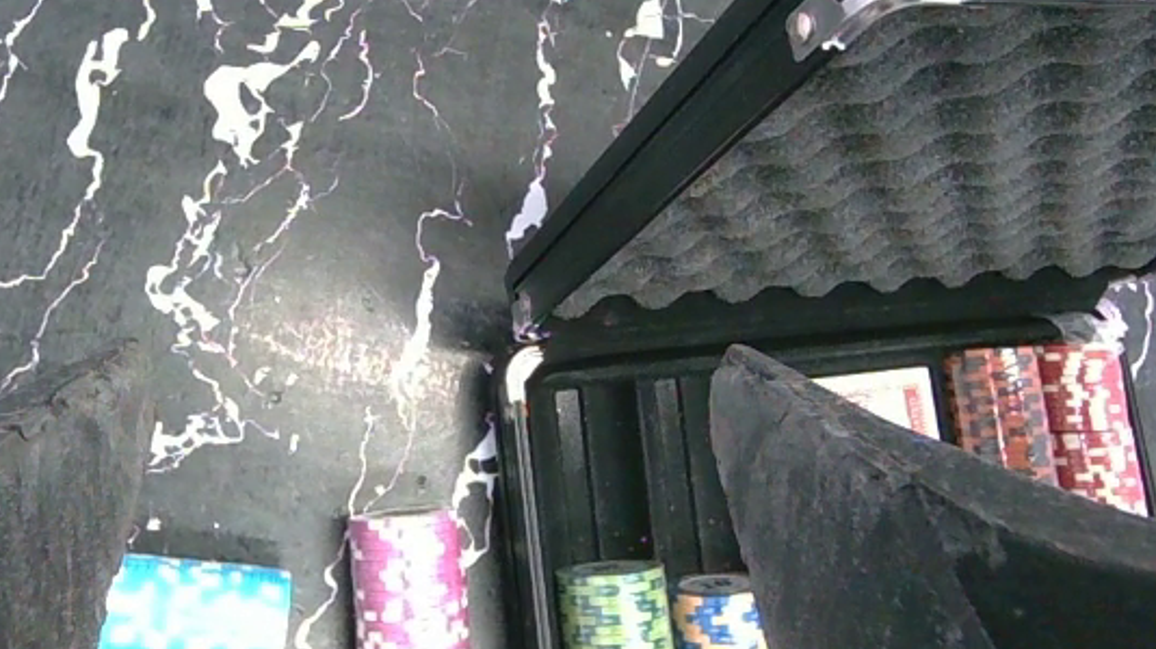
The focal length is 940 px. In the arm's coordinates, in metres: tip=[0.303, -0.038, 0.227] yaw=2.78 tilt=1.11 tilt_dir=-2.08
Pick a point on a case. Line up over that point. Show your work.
Case: pixel (1025, 87)
Going straight down, the gripper lands at: (276, 413)
Offset right in the picture ≈ 0.162 m
Offset up in the picture ≈ 0.076 m
Picture right, in the arm's axes = (cos(yaw), sin(yaw)) = (cos(2.78), sin(2.78)) = (-0.935, 0.354)
Picture up, in the arm's axes = (-sin(yaw), cos(yaw)) = (-0.354, -0.935)
Move = offset right × picture right + offset up × picture up = 0.162 × (-0.935, 0.354) + 0.076 × (-0.354, -0.935) = (-0.178, -0.014) m
Target = tip + move = (0.303, -0.038) + (-0.178, -0.014) = (0.125, -0.052) m
Distance to move = √((-0.178)² + (-0.014)²) = 0.179 m
Lined up before moving (within 0.02 m)? 0.179 ≥ 0.02, so no
